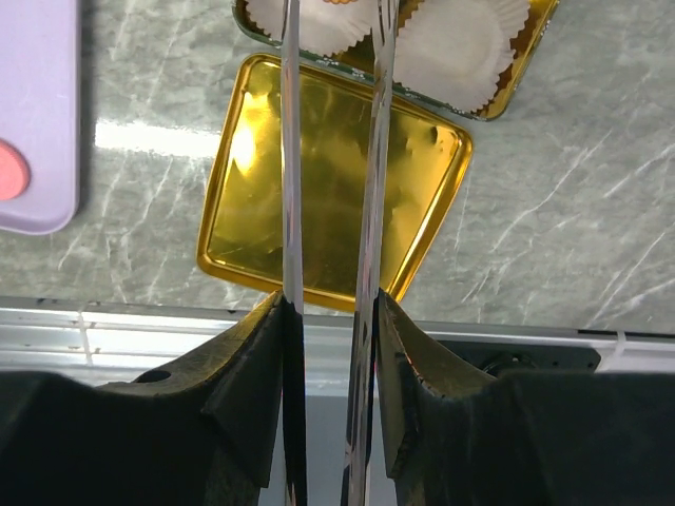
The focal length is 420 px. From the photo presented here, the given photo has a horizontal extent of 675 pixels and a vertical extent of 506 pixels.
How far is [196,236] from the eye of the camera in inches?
13.12

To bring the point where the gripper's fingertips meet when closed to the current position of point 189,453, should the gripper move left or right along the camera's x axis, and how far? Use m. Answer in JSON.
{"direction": "left", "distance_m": 0.017}

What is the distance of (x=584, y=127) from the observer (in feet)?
1.045

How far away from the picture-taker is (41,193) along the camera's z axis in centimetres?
30.3

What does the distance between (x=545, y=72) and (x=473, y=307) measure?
20.8cm

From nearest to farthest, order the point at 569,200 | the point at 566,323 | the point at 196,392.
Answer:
1. the point at 196,392
2. the point at 569,200
3. the point at 566,323

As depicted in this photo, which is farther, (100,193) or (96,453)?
(100,193)

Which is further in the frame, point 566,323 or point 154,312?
point 566,323

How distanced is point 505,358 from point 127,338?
0.358 metres

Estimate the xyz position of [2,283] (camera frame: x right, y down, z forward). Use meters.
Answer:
(-0.283, 0.027, 0.338)

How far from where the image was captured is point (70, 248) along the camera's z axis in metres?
0.328

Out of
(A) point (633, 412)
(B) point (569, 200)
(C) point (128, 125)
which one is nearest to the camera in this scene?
(A) point (633, 412)

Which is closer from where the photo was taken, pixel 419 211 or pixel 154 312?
pixel 419 211

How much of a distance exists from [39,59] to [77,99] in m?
0.030

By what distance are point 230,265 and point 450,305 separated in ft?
0.666

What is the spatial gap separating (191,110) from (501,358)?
0.353 m

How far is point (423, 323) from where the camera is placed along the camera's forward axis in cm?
39.6

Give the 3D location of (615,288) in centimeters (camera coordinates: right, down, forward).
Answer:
(26.1, 3.6, 39.7)

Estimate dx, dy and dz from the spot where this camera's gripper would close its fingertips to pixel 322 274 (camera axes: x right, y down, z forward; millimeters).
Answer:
(-15, 2, 209)

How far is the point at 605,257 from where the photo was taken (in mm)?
379

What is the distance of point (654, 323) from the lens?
0.424 m

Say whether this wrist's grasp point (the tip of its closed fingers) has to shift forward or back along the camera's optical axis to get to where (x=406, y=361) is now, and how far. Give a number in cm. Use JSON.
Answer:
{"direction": "back", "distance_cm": 6.4}

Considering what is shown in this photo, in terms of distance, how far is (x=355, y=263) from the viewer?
35.7cm

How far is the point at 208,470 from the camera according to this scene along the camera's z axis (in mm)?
67

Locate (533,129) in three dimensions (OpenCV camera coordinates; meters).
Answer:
(0.144, -0.093, 0.316)

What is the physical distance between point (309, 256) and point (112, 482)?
0.304 meters

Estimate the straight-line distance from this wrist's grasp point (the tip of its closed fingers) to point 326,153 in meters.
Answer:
0.184
